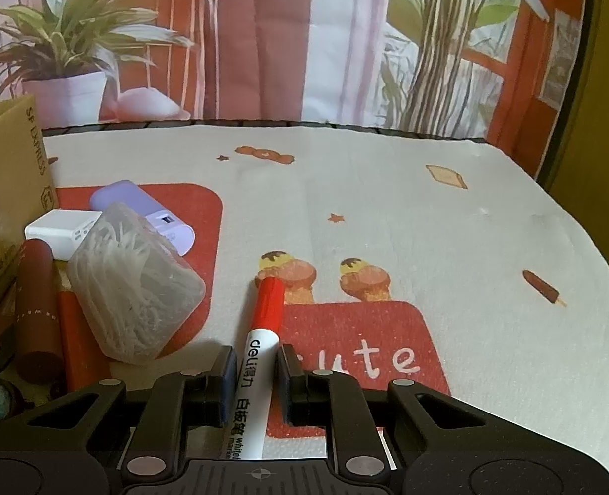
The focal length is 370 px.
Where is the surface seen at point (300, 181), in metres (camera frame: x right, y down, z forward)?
(-0.003, -0.057, 0.318)

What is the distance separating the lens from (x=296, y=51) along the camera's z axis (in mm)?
409

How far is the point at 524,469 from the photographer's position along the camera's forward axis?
48 millimetres

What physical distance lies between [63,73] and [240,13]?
0.25 metres

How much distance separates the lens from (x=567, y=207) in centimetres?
46.1

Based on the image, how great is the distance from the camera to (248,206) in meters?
0.28

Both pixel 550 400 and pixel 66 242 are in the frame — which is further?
pixel 66 242

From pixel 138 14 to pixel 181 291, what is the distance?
1.278 feet

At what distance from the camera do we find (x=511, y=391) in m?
0.17

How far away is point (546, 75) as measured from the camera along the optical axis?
1.357 ft

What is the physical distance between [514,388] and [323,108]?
15.60 inches

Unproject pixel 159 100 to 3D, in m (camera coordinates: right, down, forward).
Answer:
(-0.183, -0.196, 0.431)

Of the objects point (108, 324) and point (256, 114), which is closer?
point (108, 324)

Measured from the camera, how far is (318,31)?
1.291 ft

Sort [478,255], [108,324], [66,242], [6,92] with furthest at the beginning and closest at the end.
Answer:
[6,92], [478,255], [66,242], [108,324]

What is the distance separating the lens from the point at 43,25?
0.33 m

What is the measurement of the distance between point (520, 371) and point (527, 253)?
129 millimetres

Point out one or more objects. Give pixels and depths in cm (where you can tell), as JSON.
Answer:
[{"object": "red-capped marker", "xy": [262, 345]}, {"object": "clear tub", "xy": [135, 286]}, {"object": "lilac case", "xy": [145, 211]}, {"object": "maroon tube", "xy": [36, 305], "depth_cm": 14.0}, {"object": "white block", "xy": [63, 232], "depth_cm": 19.4}, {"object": "cream cartoon-print cloth", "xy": [398, 221], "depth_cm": 28.4}]
